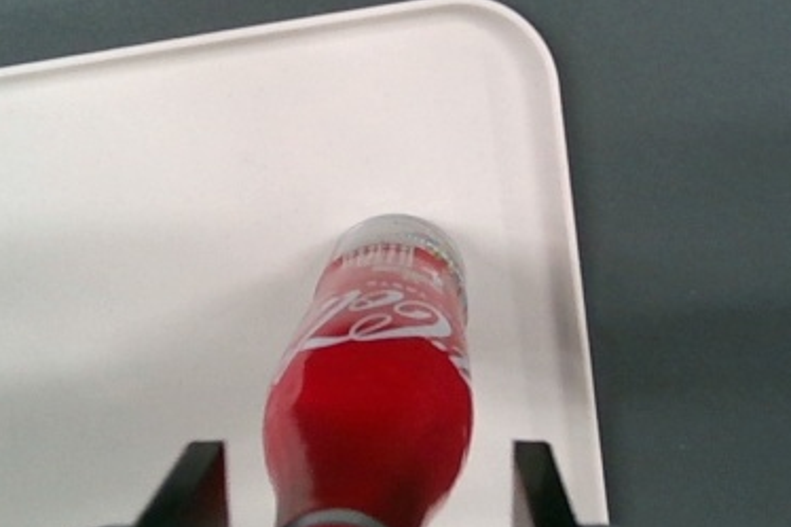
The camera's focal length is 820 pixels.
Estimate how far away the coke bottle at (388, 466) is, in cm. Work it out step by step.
Actual span ≈ 4.0 cm
Edge pixels: (264, 453), (457, 474)
Span in pixels = √((457 - 264)² + (474 - 453)²) = 194 px
Distance from the camera = focal length × actual span / span in pixels = 820 × 4.0 / 194 = 16.9 cm
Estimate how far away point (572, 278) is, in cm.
30.4
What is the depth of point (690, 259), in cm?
30.4
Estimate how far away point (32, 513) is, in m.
0.331
